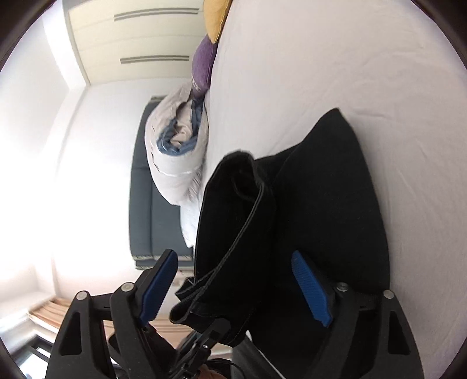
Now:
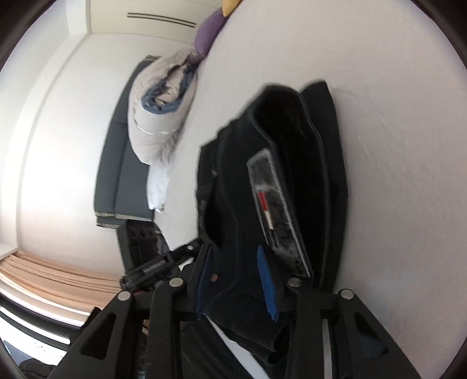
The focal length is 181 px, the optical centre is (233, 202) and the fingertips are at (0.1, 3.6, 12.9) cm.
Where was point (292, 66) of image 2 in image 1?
[303, 88]
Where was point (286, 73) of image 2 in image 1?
[298, 98]
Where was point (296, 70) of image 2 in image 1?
[308, 93]
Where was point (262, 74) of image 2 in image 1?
[272, 101]
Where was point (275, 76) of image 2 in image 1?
[287, 102]
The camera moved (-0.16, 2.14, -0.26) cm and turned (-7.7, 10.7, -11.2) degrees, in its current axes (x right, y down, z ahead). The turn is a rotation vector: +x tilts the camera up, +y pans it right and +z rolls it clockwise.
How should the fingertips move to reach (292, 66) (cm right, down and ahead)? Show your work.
Match in image 1: (303, 88)
Lens distortion: too large to triangulate
Estimated depth ~ 16.2 cm
Right of the camera ~ 7.1 cm
Down from the camera ~ -16.4 cm
Offset = (right, down, depth) - fingertips = (7.1, -16.4, 16.2) - (0.1, 3.6, 12.9) = (7.0, -20.0, 3.3) cm
Would closing now pinch that exact spot? no
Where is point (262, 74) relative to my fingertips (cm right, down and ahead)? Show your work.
Match in image 1: (272, 101)
Lens distortion: too large to triangulate
Estimated depth ~ 22.3 cm
Right of the camera ~ 4.5 cm
Down from the camera ~ -19.7 cm
Offset = (right, down, depth) - fingertips = (4.5, -19.7, 22.3) - (0.1, 3.6, 12.9) = (4.4, -23.3, 9.4) cm
Would closing now pinch that exact spot? no
